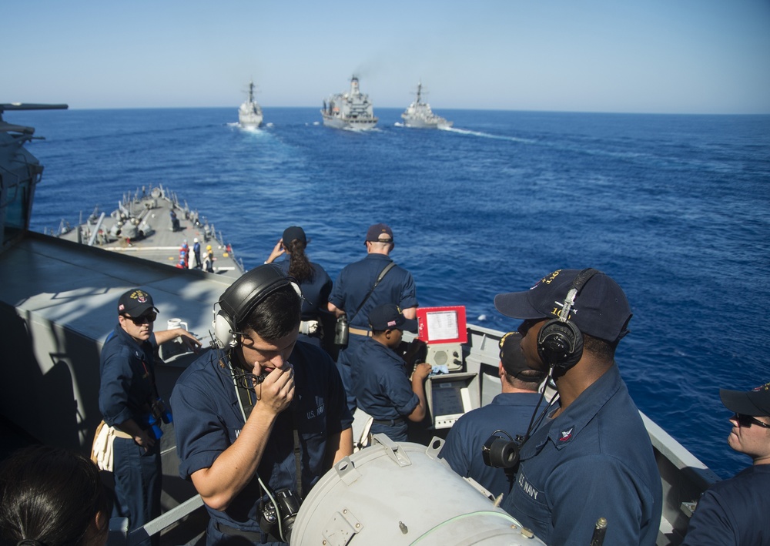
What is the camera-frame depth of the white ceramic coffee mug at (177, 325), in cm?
478.9
